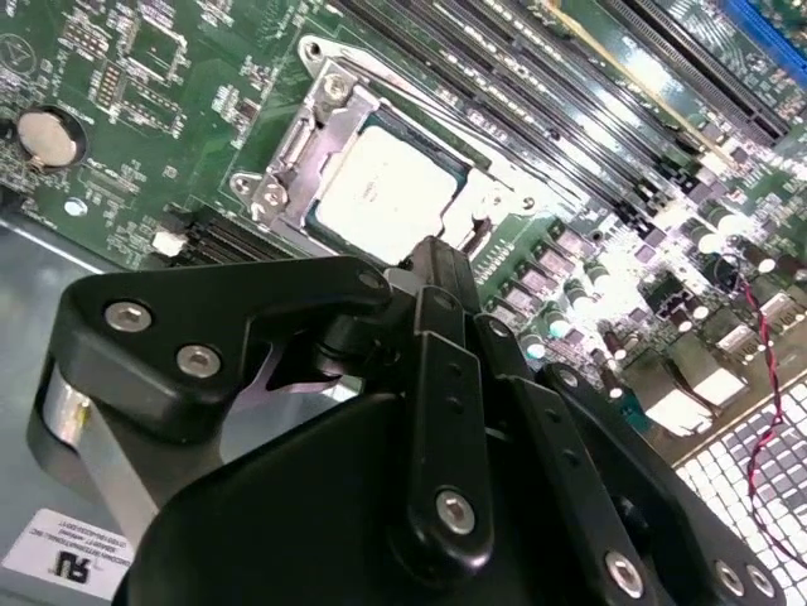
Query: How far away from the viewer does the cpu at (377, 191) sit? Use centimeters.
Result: 18.4 cm.
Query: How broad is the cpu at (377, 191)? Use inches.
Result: 1.7 in.
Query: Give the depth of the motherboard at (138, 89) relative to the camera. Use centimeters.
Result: 17.6 cm.
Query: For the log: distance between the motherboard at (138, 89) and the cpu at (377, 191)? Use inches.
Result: 3.6 in.
